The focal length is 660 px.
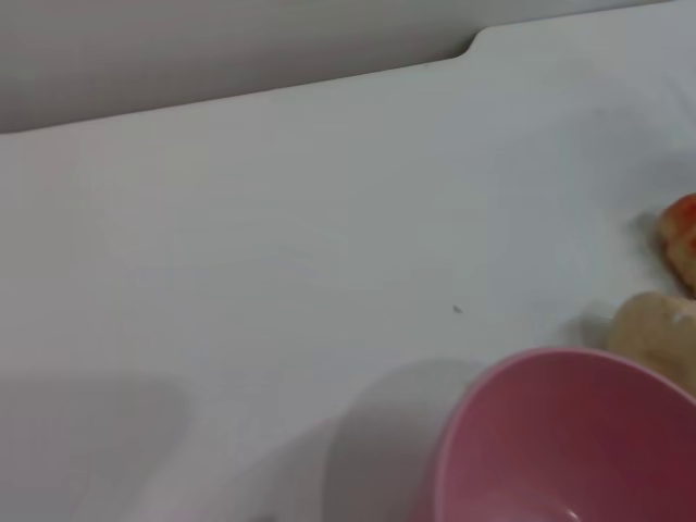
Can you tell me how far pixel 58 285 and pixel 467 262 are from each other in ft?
0.681

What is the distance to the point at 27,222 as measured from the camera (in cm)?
29.5

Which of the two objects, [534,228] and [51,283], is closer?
[51,283]

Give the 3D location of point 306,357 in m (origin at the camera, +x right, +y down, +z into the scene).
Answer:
(-0.016, 0.043, 0.301)

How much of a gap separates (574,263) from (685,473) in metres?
0.167

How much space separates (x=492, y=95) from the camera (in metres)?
0.463

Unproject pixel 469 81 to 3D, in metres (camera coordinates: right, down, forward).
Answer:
(0.089, -0.127, 0.463)

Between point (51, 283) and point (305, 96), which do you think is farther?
point (305, 96)

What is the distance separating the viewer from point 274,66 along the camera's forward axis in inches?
15.89

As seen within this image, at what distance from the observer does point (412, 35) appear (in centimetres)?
44.5

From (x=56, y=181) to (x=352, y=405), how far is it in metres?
0.172

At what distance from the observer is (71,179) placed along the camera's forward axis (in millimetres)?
315

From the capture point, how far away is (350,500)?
0.270 m

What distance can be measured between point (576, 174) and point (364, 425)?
247mm

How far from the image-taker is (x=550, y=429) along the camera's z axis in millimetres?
264

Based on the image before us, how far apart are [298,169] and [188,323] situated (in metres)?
0.117

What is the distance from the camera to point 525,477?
27.5 centimetres

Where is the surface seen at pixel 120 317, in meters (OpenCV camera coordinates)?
(-0.094, 0.023, 0.283)

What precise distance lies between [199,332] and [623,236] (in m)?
0.277

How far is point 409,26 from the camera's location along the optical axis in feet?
1.425
